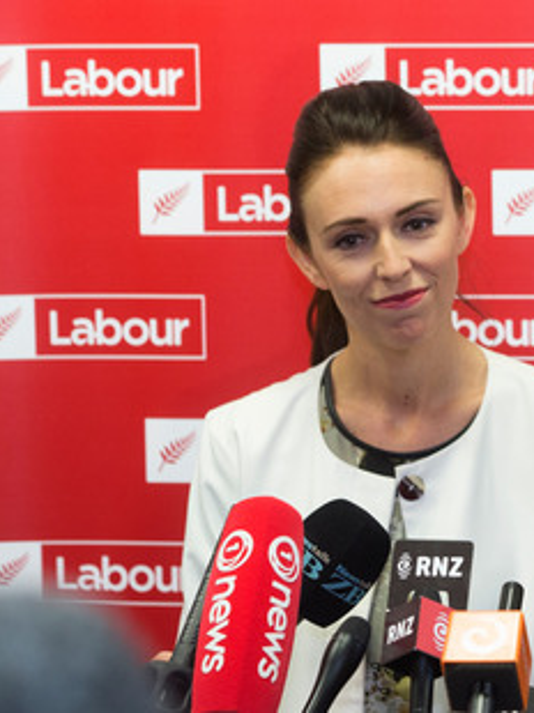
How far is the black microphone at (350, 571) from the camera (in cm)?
306.9
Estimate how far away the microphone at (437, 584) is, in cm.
309.4
